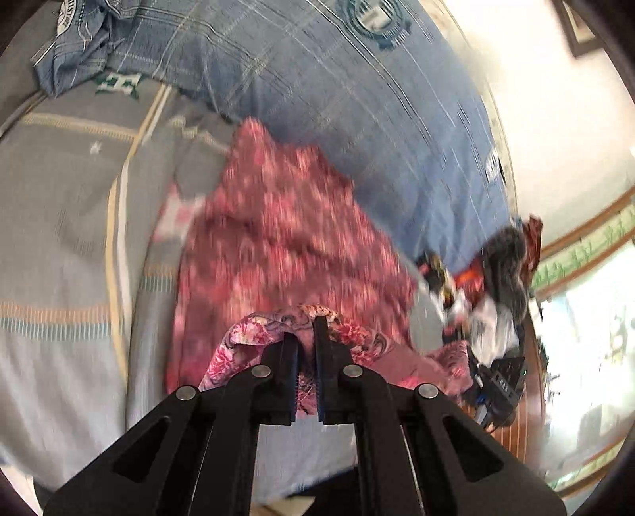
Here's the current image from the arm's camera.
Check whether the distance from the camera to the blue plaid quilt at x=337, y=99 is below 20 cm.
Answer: No
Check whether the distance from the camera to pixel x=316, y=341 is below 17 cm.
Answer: Yes
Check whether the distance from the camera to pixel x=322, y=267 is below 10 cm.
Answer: No
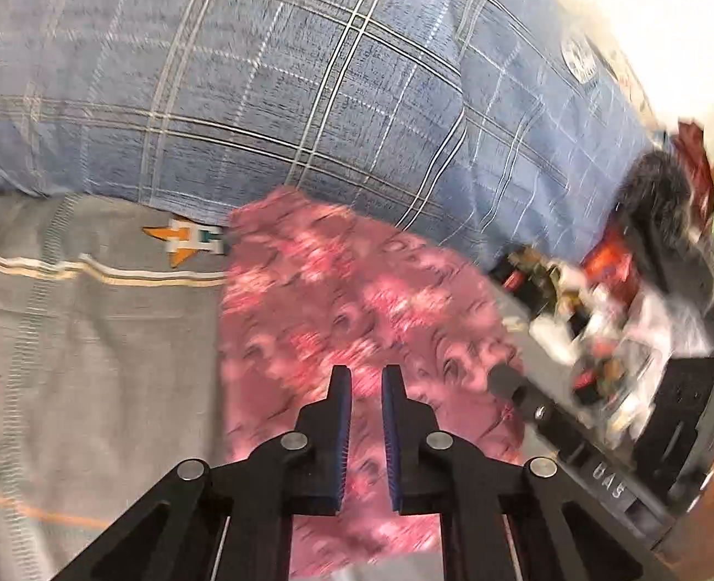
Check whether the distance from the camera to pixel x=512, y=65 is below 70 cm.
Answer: Yes
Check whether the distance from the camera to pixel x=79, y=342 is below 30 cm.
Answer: Yes
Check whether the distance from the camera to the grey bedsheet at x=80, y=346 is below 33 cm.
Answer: Yes
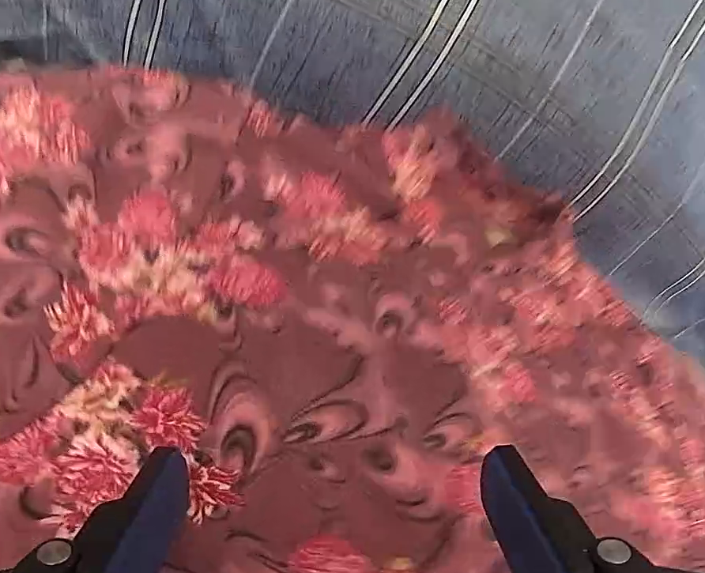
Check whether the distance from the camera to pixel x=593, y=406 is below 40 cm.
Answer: Yes
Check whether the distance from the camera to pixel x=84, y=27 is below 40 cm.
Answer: Yes
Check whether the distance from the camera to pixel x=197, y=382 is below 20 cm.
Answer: Yes
